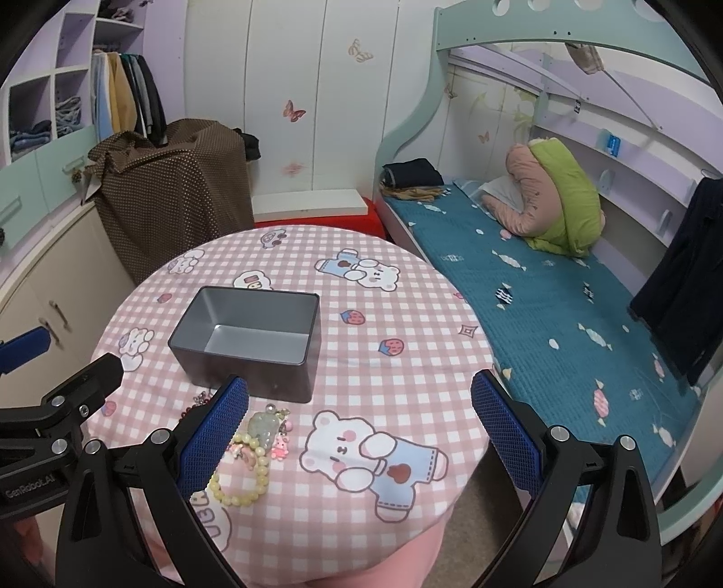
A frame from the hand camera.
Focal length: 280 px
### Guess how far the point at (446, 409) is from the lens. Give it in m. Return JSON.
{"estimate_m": 0.27}

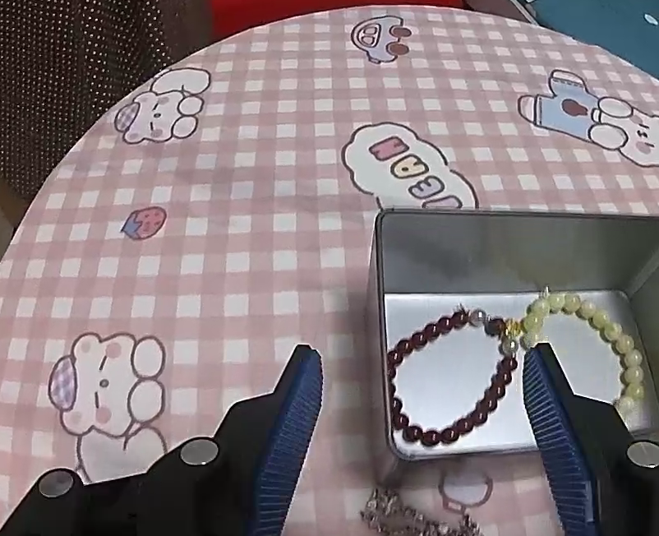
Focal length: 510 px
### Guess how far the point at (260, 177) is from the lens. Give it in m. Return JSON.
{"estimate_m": 0.29}

